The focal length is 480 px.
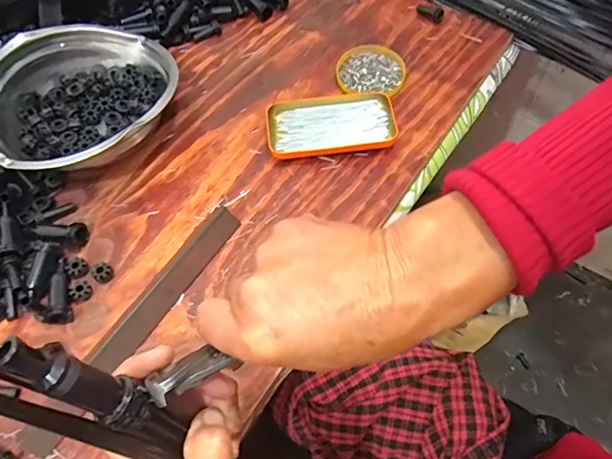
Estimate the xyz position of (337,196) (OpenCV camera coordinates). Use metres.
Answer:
(0.034, -0.035, 0.511)

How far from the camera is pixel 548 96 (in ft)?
3.049

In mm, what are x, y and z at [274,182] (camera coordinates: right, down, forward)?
(-35, -52, 526)

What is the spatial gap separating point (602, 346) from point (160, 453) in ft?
4.174

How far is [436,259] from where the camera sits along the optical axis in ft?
0.697

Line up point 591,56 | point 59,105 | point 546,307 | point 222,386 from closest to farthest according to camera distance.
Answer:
point 222,386 < point 59,105 < point 591,56 < point 546,307

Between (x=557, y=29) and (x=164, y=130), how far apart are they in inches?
21.38

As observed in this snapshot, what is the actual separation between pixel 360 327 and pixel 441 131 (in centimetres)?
39.6

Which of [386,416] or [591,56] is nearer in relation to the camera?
[386,416]

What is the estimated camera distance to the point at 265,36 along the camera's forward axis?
651 mm

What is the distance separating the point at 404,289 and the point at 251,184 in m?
0.341

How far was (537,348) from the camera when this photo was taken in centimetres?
118.9

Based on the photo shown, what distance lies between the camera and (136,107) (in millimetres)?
579

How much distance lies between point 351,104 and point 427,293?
0.396 metres

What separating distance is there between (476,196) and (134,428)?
0.647 ft

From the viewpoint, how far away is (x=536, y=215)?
7.86 inches

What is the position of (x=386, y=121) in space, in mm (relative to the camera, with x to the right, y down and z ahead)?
(94, -127, 555)

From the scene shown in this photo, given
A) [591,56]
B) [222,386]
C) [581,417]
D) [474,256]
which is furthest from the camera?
[581,417]

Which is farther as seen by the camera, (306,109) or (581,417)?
(581,417)

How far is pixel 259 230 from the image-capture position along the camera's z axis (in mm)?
496

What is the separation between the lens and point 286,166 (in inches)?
21.08

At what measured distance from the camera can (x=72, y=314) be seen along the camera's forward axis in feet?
1.504
